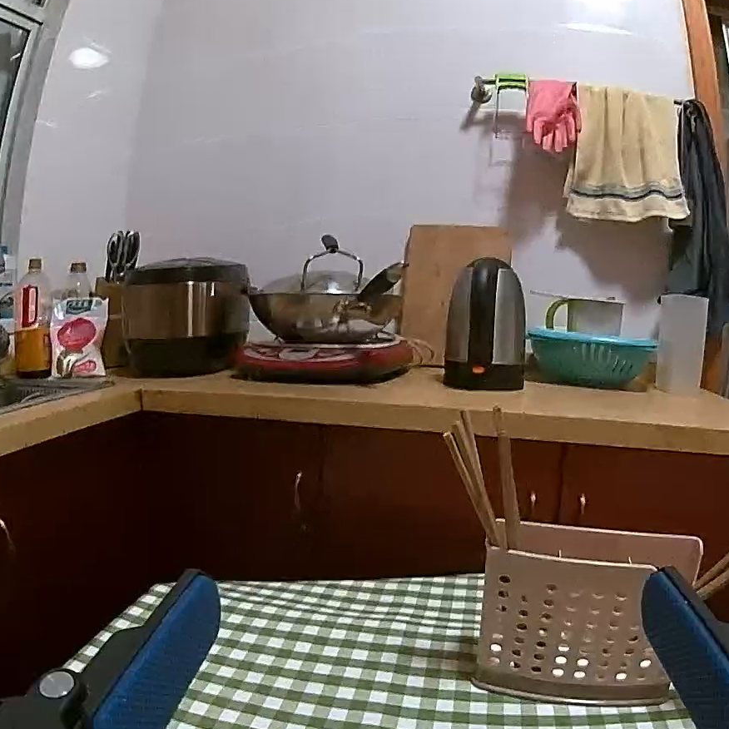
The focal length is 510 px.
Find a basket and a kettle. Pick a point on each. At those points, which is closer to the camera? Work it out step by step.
Basket: at (559, 613), depth: about 37.9 cm
Kettle: at (485, 316), depth: about 84.1 cm
Depths: 37.9 < 84.1
Answer: basket
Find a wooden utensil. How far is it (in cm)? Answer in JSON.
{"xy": [434, 249], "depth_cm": 120.1}
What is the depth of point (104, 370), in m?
0.94
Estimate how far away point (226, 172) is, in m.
1.26
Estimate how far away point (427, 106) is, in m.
1.15
